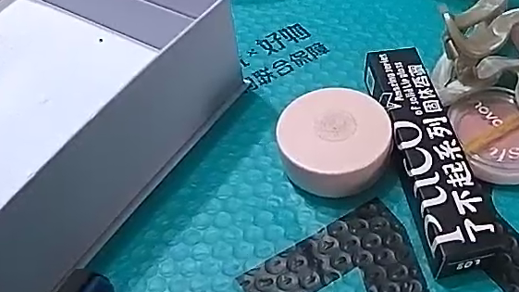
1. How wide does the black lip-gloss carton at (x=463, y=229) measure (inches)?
1.1 in
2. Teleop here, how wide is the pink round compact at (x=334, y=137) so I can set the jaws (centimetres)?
4.8 cm
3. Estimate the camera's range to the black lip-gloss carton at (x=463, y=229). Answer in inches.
8.3 in
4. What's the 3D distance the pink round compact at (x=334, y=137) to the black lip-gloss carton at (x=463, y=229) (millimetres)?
67 mm
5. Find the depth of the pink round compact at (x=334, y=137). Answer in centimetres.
24.0 cm
